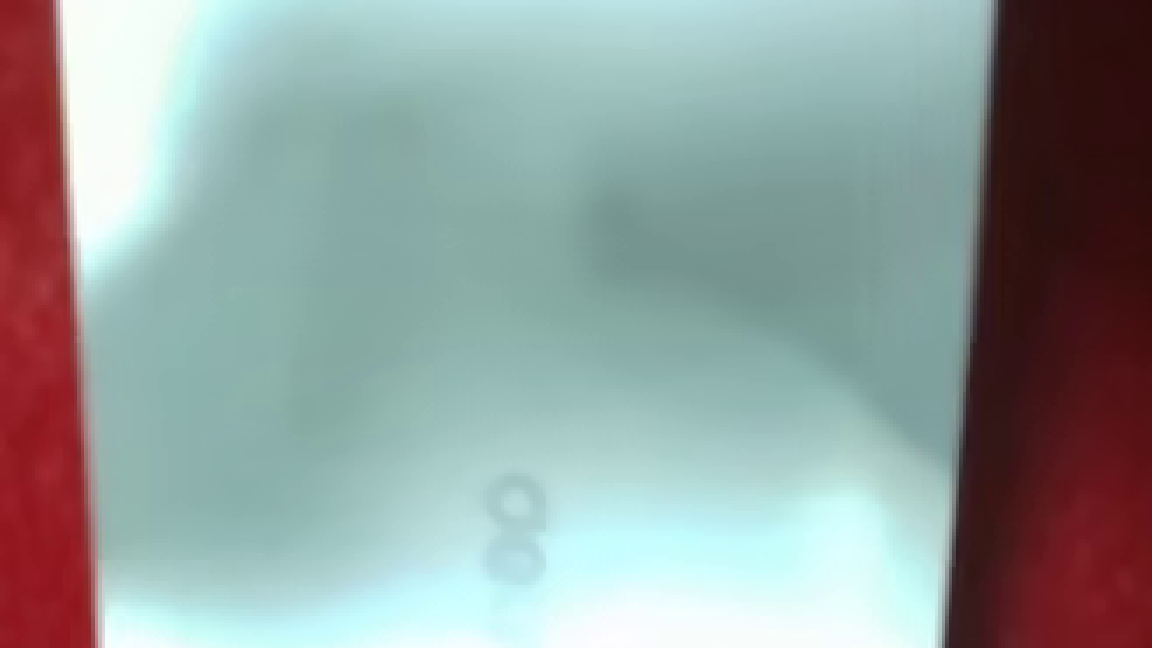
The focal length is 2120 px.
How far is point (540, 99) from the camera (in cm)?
14.1
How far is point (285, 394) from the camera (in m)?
0.149
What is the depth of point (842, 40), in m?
0.139
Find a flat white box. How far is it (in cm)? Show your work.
Location: (526, 320)
Edges: (82, 364), (964, 364)
Apparent size = 964 - 82 = 882 px
Physical size ≈ 6.1 cm
Depth = focal length · physical size / apparent size = 2120 · 6.1 / 882 = 14.7 cm
